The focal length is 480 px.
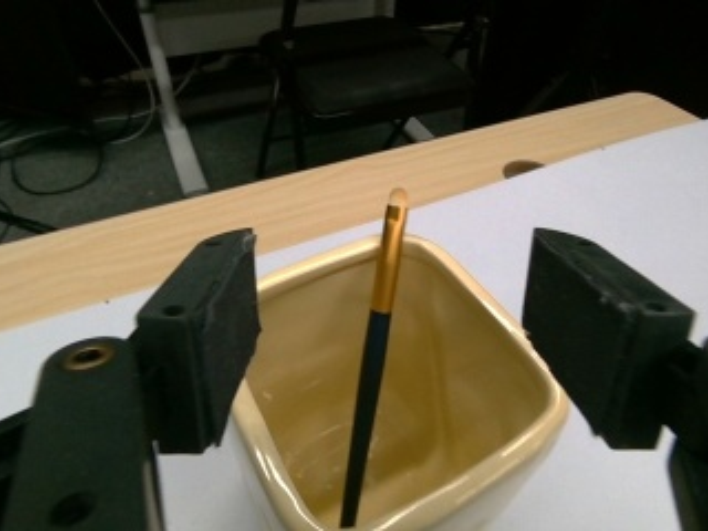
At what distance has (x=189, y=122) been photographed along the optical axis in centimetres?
166.3

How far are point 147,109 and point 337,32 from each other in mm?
865

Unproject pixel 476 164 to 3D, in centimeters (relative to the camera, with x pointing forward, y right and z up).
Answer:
(43.4, 11.1, 9.1)

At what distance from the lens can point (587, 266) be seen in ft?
0.286

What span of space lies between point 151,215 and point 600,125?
0.444 m

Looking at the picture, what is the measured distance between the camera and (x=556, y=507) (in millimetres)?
210

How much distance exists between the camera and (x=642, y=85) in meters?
1.202

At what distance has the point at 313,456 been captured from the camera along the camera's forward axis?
216 millimetres

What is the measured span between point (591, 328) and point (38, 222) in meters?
1.495

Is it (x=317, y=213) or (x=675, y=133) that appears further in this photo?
(x=675, y=133)

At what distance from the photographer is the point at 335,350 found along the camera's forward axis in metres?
0.190

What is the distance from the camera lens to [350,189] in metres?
0.400

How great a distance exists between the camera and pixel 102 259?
0.333m

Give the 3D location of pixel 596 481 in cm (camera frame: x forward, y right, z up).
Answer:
(21.9, 11.2, -10.0)

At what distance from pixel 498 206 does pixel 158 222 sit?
0.838 feet

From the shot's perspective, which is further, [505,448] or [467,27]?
[467,27]

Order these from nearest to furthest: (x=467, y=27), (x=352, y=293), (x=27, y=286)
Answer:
(x=352, y=293), (x=27, y=286), (x=467, y=27)
